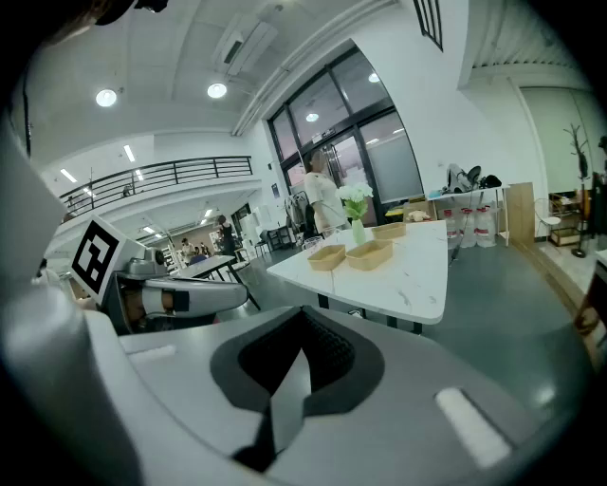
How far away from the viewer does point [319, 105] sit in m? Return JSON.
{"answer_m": 3.07}
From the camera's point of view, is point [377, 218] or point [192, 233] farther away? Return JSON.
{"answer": "point [192, 233]"}
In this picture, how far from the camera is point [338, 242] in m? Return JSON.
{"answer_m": 0.80}
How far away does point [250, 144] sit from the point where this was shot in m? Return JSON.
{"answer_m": 4.86}
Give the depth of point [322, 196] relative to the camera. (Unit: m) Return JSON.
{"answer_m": 1.50}
